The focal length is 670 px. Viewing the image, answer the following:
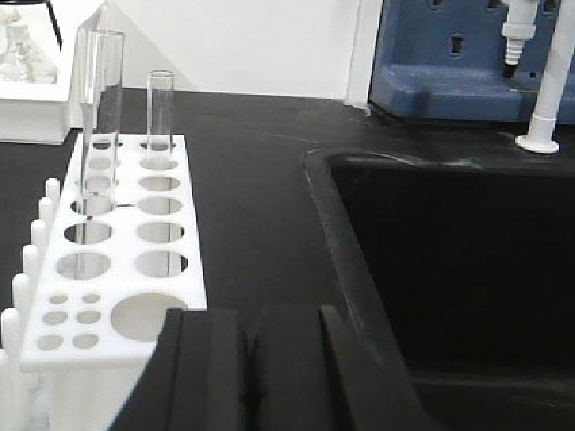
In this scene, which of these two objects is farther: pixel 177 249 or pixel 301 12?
pixel 301 12

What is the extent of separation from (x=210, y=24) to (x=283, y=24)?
92mm

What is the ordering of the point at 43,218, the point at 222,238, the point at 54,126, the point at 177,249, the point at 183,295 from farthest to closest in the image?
1. the point at 54,126
2. the point at 222,238
3. the point at 43,218
4. the point at 177,249
5. the point at 183,295

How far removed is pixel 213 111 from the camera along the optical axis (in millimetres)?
797

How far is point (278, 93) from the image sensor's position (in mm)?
875

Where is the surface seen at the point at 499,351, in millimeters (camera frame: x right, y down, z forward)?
(243, 157, 805)

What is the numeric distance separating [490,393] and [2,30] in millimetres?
655

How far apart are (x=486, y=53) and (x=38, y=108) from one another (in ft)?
1.778

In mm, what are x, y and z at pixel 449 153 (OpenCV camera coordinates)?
(174, -68, 735)

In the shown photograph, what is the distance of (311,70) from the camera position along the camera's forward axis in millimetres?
867

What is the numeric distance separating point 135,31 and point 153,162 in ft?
1.575

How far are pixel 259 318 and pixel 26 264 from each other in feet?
0.505

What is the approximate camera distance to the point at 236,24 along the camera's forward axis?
83.1 cm

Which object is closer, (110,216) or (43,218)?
(110,216)

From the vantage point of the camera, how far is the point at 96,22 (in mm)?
755

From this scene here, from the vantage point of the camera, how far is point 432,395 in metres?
0.764

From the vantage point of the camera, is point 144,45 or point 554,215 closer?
point 554,215

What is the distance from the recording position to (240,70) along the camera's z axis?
2.819 feet

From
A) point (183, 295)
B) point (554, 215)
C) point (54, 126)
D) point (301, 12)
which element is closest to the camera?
point (183, 295)

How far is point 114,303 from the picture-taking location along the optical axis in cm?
27.2

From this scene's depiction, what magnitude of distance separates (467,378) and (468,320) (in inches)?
2.57

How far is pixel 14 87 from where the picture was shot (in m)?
0.615

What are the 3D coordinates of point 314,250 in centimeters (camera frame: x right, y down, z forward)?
(2.1, 2.7, 52.3)
